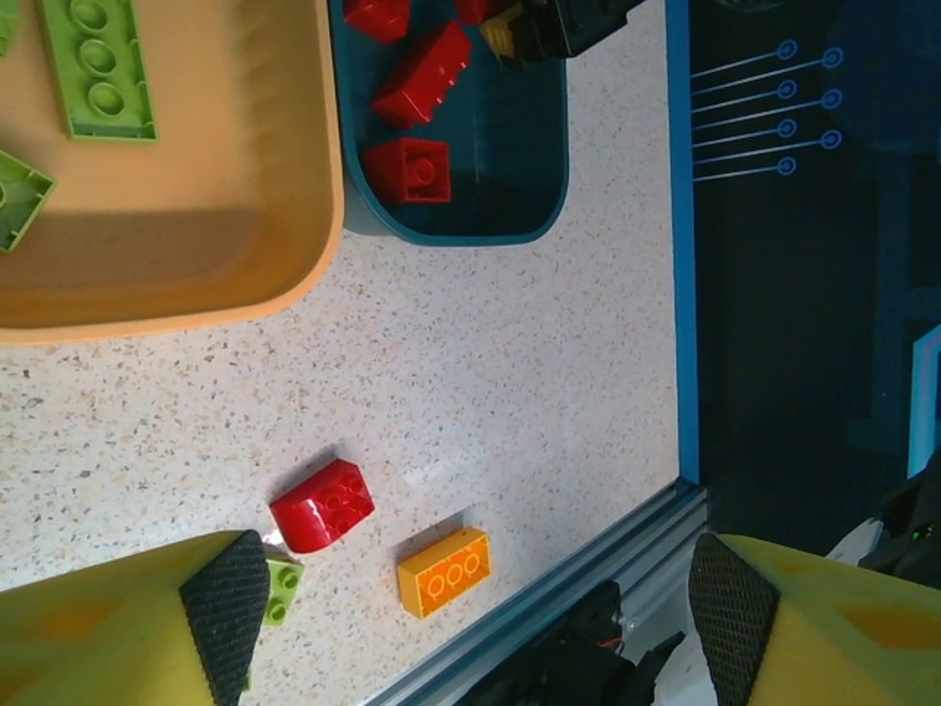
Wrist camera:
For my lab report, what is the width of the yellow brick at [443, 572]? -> Close to 3.8 cm.
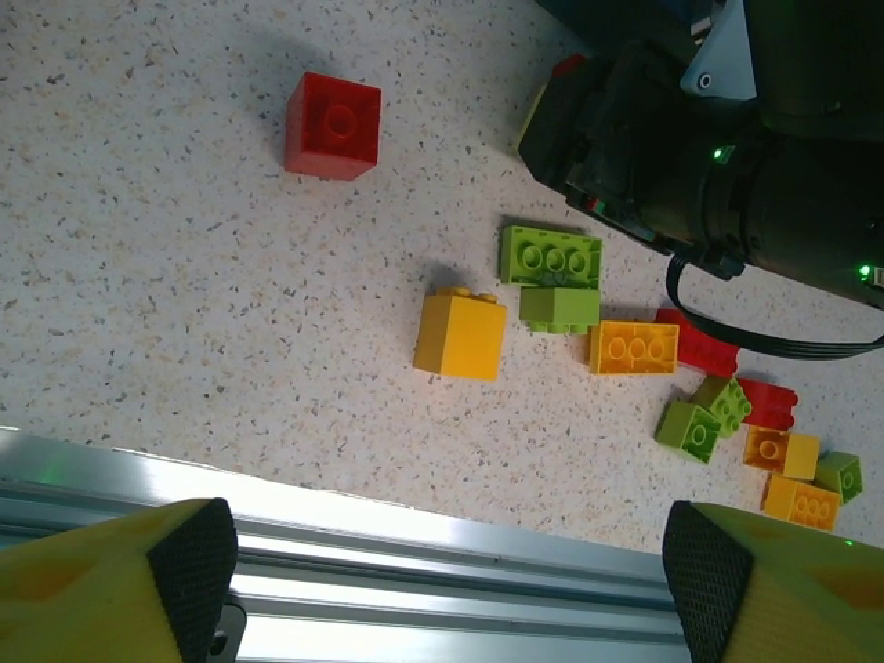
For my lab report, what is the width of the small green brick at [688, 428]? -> Close to 4.0 cm.
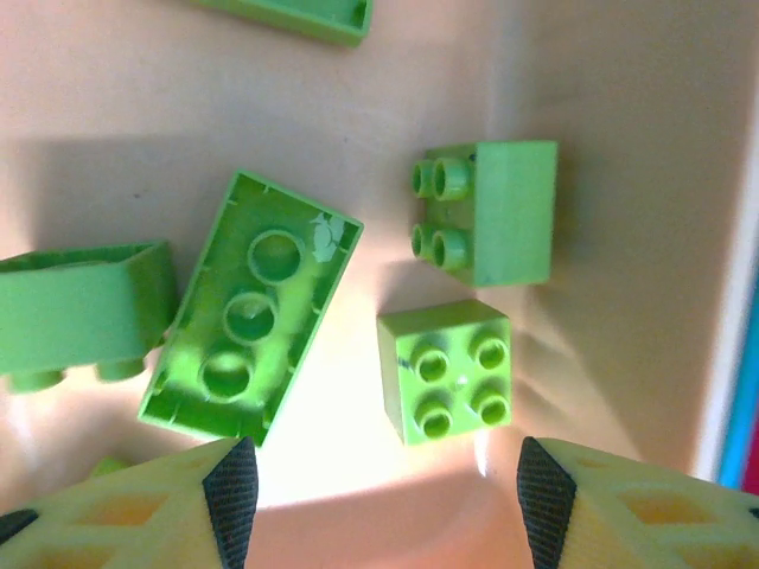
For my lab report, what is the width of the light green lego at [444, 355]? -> Close to 3.4 cm.
